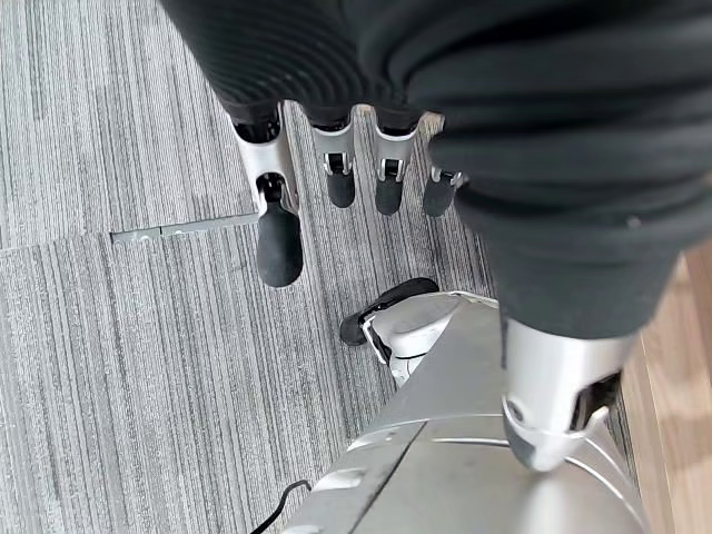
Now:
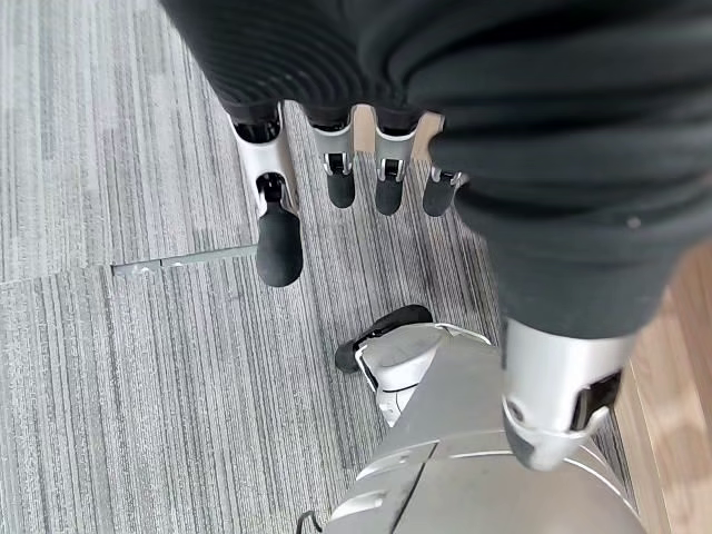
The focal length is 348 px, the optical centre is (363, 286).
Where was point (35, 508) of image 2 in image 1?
[44, 474]
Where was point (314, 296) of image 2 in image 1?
[318, 267]
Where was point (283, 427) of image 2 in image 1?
[288, 398]
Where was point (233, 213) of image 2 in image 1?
[233, 178]
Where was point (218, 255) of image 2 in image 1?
[219, 223]
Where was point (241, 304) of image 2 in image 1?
[245, 274]
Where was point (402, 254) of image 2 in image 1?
[409, 224]
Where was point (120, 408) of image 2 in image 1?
[125, 377]
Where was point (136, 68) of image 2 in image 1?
[127, 19]
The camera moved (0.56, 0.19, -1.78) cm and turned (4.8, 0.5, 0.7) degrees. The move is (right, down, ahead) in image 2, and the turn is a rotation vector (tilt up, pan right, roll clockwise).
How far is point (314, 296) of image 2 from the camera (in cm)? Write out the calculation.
Match in image 1: (318, 267)
Lens distortion: small
Corrected for the turn = (318, 267) rotated by (-4.8, -0.5, -0.7) degrees = (315, 297)
Parallax in x = 315 - 314 = 1 px, too small to triangulate
Depth by eye ≈ 61.7 cm
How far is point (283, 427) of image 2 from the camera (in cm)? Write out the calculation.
Match in image 1: (288, 398)
Lens distortion: small
Corrected for the turn = (288, 398) rotated by (-4.8, -0.5, -0.7) degrees = (284, 432)
Parallax in y = 432 - 427 = 5 px, too small to triangulate
Depth by eye ≈ 58.2 cm
